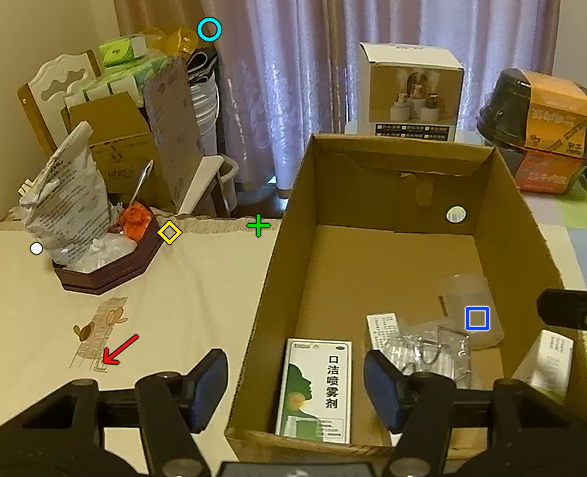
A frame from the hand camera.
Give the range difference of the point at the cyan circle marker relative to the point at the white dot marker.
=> about 17.0 inches
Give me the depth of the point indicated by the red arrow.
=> about 26.4 inches
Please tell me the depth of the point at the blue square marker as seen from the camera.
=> about 13.5 inches
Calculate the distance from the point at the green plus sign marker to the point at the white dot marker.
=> about 26.6 inches
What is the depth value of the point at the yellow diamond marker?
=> about 37.7 inches
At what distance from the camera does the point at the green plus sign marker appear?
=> about 37.4 inches
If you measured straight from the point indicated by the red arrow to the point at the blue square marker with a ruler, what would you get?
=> about 26.0 inches
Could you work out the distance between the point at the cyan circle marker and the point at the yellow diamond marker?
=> about 37.3 inches
